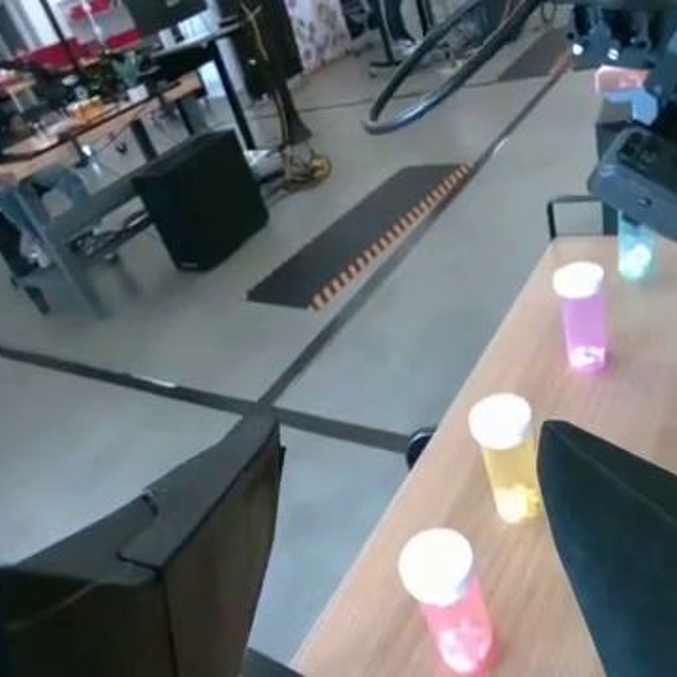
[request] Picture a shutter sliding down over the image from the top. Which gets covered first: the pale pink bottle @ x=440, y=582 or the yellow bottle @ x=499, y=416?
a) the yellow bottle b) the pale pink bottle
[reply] a
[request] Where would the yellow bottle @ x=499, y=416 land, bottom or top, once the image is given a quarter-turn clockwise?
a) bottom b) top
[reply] a
